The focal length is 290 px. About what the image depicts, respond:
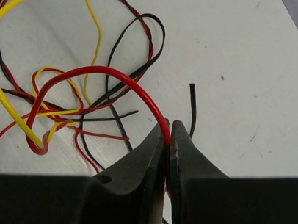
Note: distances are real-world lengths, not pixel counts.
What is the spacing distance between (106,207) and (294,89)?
552mm

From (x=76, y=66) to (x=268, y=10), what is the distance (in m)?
0.362

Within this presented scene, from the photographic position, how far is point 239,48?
1.529 ft

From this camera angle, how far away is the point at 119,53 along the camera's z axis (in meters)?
0.387

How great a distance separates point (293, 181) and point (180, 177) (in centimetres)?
4.5

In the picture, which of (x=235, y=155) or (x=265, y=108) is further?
(x=265, y=108)

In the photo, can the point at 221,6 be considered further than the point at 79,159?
Yes

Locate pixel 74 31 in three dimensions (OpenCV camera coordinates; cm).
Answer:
(-9.3, -10.1, 36.6)

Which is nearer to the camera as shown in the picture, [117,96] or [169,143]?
[169,143]

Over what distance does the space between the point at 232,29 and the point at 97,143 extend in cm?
28.5

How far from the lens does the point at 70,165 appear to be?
0.356 metres

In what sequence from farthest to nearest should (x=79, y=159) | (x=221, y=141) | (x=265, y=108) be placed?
(x=265, y=108) → (x=221, y=141) → (x=79, y=159)

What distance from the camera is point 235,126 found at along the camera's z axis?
17.81 inches

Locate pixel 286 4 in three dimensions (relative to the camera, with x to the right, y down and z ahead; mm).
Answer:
(268, -210, 521)

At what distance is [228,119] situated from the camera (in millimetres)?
448

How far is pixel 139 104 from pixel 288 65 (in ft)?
1.002

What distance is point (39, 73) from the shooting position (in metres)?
0.349

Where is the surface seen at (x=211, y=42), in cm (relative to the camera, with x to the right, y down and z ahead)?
(9.9, -11.1, 44.4)

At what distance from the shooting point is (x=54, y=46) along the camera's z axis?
357 millimetres

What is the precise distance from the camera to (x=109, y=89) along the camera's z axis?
37.9 centimetres

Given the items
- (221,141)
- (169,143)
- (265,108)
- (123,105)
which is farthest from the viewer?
(265,108)

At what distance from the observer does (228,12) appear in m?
0.462

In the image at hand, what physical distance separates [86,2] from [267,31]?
31.9cm
